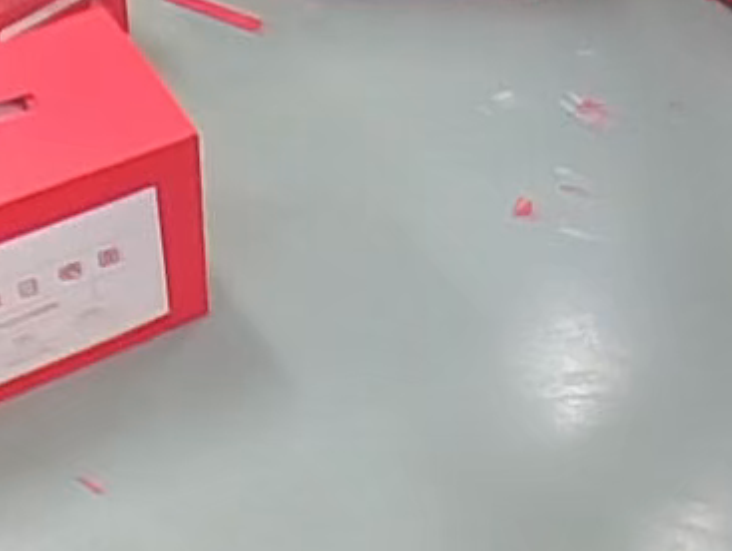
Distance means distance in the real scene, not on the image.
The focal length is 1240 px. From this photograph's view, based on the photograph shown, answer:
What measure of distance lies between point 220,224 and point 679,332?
0.42 m

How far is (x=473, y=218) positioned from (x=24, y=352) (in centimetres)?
43.6

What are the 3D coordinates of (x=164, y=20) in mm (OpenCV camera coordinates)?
(-223, -282, 1367)

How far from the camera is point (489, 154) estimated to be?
48.42 inches

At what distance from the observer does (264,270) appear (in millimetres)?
1074

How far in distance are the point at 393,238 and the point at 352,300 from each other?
0.257ft

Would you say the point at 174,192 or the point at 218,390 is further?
the point at 218,390

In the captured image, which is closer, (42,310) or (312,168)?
(42,310)

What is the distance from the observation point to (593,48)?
4.466 feet

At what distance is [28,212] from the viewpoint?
86.3 centimetres

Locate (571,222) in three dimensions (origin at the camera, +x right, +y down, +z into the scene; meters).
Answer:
(0.193, -0.050, 1.183)

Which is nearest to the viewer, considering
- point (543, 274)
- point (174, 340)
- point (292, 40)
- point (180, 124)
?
point (180, 124)

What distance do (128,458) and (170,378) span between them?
7.6cm

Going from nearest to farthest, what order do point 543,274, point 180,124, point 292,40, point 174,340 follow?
point 180,124
point 174,340
point 543,274
point 292,40

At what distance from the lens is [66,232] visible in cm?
89.6

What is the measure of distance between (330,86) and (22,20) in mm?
317

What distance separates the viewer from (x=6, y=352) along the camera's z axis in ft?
3.10

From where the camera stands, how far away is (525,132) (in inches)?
49.85

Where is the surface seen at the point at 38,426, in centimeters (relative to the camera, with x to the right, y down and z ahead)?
(-25.8, 11.9, 96.7)

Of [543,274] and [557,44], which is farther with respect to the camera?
[557,44]

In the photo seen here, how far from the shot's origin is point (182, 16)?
4.511ft

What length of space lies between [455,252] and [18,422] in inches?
16.48

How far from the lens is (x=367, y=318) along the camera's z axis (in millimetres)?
1094
